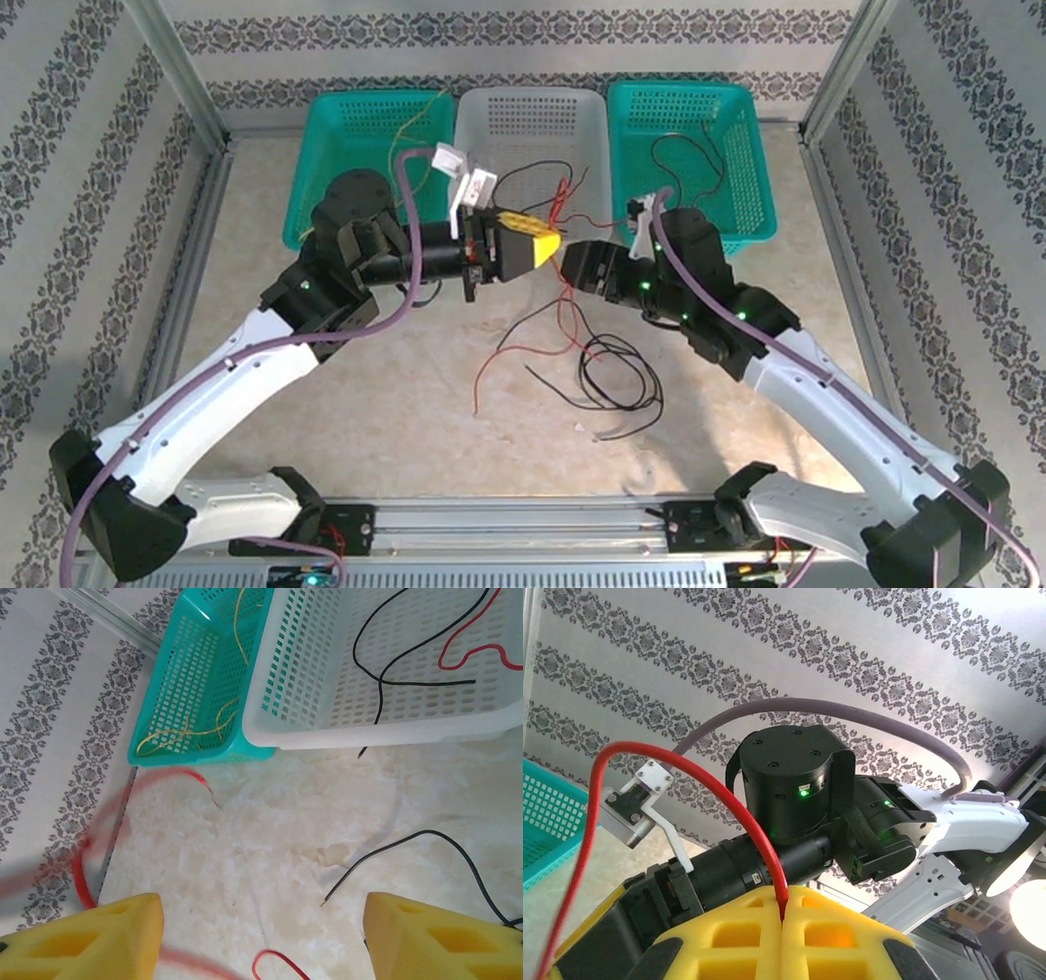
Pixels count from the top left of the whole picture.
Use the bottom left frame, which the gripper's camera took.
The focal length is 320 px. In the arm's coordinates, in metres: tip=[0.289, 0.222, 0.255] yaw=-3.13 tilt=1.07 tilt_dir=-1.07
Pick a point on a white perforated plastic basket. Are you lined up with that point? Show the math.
White perforated plastic basket: pixel (327, 669)
Where the gripper would land if it went straight down: (456, 925)
Error right in the image ≈ -0.073 m
Error up in the image ≈ 0.308 m
Image right, in the arm's axes = (cos(yaw), sin(yaw)) = (cos(-3.13), sin(-3.13)) = (-1.000, -0.012)
Image up, in the arm's axes = (-sin(yaw), cos(yaw)) = (0.012, -1.000)
Move = error right · image right + error up · image up = -0.073 · (-1.000, -0.012) + 0.308 · (0.012, -1.000) = (0.077, -0.307) m
New position = tip + move = (0.289, 0.222) + (0.077, -0.307) = (0.366, -0.085) m
Length of the move = √(0.077² + (-0.307)²) = 0.317 m
Lined up (within 0.02 m)? 0.317 ≥ 0.02, so no
